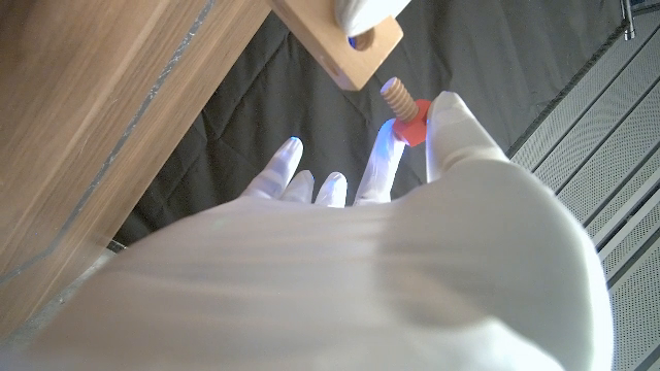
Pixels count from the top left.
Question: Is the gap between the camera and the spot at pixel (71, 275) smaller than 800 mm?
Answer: yep

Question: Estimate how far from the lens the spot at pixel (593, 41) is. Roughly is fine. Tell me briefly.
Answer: Roughly 763 mm.

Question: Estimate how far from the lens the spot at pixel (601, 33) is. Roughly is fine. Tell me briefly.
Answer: Somewhere near 762 mm.

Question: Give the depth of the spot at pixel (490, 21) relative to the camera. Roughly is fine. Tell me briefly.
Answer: Roughly 648 mm from the viewpoint.

